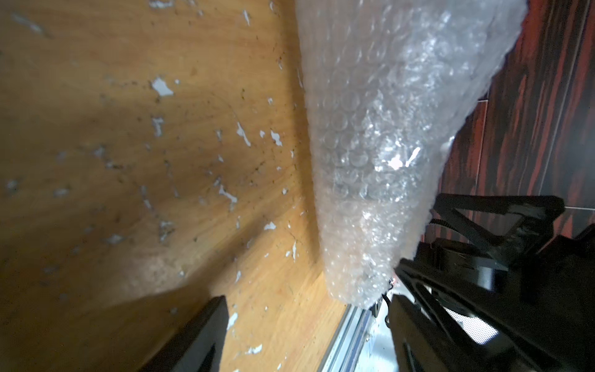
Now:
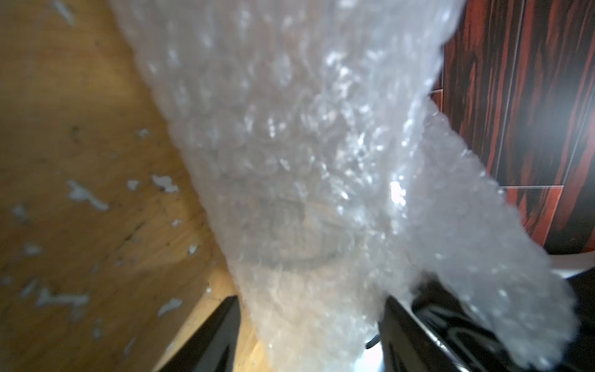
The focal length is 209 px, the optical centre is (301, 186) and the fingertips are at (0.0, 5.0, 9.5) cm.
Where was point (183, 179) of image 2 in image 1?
[285, 138]
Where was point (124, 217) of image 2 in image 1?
[256, 154]
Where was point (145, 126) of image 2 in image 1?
[271, 95]
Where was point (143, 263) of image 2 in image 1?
[261, 189]
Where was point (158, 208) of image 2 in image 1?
[271, 154]
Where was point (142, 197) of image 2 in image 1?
[265, 144]
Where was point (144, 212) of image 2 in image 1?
[265, 155]
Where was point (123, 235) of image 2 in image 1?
[255, 166]
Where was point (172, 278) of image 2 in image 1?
[272, 207]
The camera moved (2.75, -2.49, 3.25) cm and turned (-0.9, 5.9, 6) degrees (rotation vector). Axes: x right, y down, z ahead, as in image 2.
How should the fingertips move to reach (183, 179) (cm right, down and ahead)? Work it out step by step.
Match in image 1: (285, 138)
Lens distortion: small
Corrected for the turn = (285, 138) rotated by (0.9, -5.9, -6) degrees = (258, 137)
Parallax in x = 258 - 183 = 75 px
Pixels from centre = 258 - 301 = -43 px
Depth = (focal length × move right - pixels from centre × move ahead) / parallax = (209 × 2.75 - (-43) × 3.25) / 75 = (574.75 - (-139.75)) / 75 = 714.5 / 75 = 9.5 cm
Right of the camera = (x - centre x) × depth / focal length = (183 - 301) × 9.5 / 209 = -5.4 cm
Down from the camera = (y - centre y) × depth / focal length = (179 - 186) × 9.5 / 209 = -0.3 cm
From the fingertips = (right, down, depth) - fingertips = (-5.4, -0.3, 9.5) - (0.0, 5.0, 9.5) = (-5.4, -5.3, 0.0) cm
Would the fingertips close on that exact spot? no
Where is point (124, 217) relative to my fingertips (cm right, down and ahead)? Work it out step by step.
Match in image 1: (256, 154)
Lens distortion: small
Corrected for the turn = (256, 154) rotated by (0.9, -5.9, -6) degrees = (229, 156)
Parallax in x = 229 - 124 = 105 px
Pixels from centre = 229 - 301 = -72 px
Depth = (focal length × move right - pixels from centre × move ahead) / parallax = (209 × 2.75 - (-72) × 3.25) / 105 = (574.75 - (-234)) / 105 = 808.75 / 105 = 7.7 cm
Right of the camera = (x - centre x) × depth / focal length = (124 - 301) × 7.7 / 209 = -6.5 cm
Down from the camera = (y - centre y) × depth / focal length = (217 - 186) × 7.7 / 209 = 1.1 cm
From the fingertips = (right, down, depth) - fingertips = (-6.5, 1.1, 7.7) - (0.0, 5.0, 9.5) = (-6.5, -3.9, -1.8) cm
Would the fingertips close on that exact spot? no
